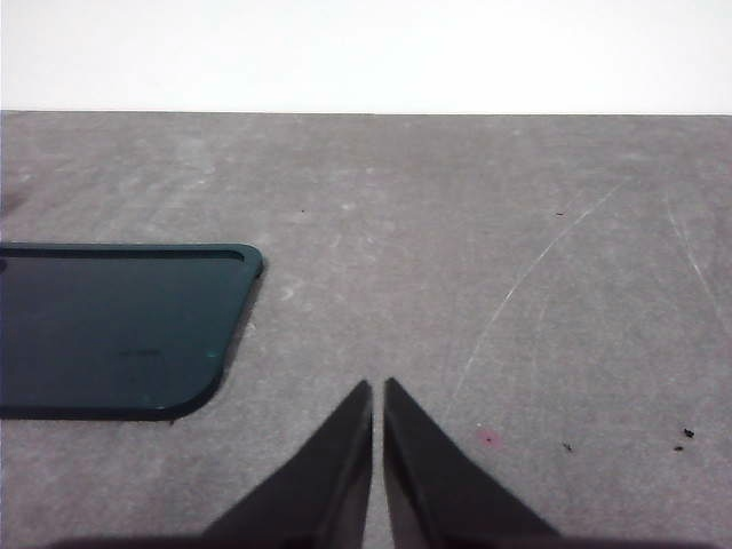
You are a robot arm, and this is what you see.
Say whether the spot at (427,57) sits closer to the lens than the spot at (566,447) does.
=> no
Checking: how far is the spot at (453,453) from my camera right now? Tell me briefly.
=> Roughly 3.4 inches from the viewpoint.
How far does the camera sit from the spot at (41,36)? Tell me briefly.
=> I'd say 25.5 inches.
